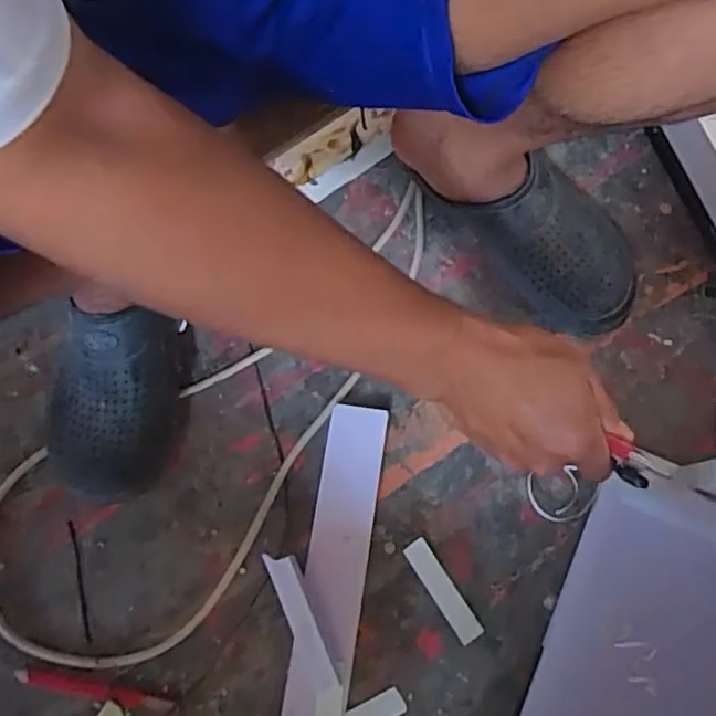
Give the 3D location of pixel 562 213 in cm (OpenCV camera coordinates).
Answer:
(17.9, -12.6, 57.3)

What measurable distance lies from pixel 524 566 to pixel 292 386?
25.0cm

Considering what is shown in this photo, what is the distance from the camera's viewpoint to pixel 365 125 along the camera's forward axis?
582mm

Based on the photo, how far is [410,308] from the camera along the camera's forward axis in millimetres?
367

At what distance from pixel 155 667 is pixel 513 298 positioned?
422mm

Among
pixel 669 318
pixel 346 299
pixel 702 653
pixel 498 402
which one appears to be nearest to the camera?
pixel 346 299

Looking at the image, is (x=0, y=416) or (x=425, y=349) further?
(x=0, y=416)

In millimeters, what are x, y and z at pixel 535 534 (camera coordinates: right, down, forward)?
(149, 148, 564)

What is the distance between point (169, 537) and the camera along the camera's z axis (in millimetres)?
577

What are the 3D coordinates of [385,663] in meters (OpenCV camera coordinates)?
(0.023, 0.242, 0.547)

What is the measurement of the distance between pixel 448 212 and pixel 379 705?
422 mm

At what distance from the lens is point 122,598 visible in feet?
1.862

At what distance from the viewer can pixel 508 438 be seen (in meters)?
0.408

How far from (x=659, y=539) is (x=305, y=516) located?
297mm

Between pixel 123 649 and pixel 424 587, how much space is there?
0.240m

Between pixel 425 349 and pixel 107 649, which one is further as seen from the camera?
pixel 107 649

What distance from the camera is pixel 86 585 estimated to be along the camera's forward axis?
577mm

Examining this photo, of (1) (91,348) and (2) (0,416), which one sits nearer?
(1) (91,348)

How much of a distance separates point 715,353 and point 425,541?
308 millimetres

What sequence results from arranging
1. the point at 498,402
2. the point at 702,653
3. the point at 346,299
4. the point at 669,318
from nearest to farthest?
the point at 346,299 < the point at 498,402 < the point at 702,653 < the point at 669,318

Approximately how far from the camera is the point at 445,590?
552mm

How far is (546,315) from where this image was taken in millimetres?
572

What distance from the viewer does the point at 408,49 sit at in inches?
14.70
